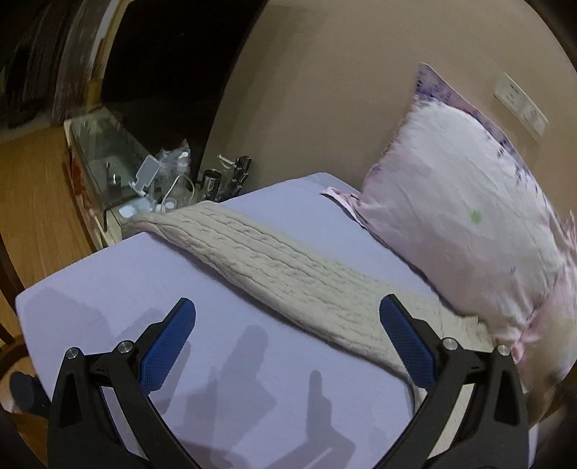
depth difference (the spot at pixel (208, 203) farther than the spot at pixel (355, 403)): 8.7cm
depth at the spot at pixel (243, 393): 11.4cm
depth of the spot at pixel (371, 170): 37.0cm
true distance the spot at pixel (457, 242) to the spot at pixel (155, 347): 36.5cm
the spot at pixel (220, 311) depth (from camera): 15.3cm
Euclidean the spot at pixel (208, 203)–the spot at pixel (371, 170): 29.3cm
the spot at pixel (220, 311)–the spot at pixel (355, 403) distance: 12.8cm
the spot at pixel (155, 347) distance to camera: 6.6cm
